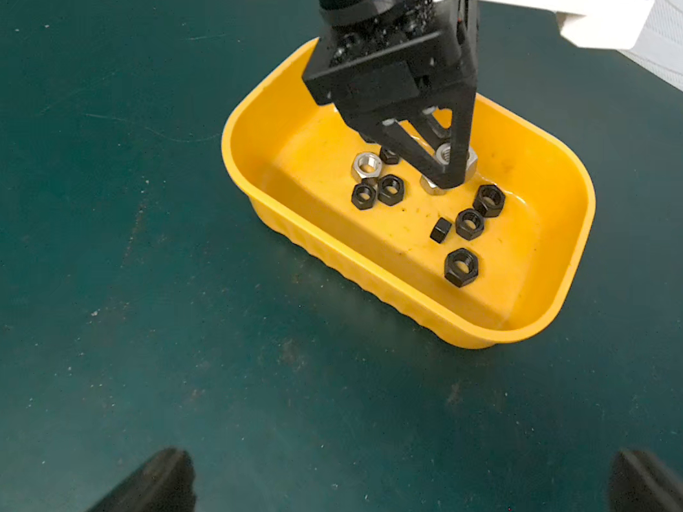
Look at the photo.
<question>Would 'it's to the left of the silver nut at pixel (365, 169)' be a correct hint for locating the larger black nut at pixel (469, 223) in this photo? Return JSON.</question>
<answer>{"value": "no"}</answer>
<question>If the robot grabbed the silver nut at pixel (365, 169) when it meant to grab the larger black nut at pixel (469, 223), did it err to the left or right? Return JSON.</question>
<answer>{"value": "left"}</answer>
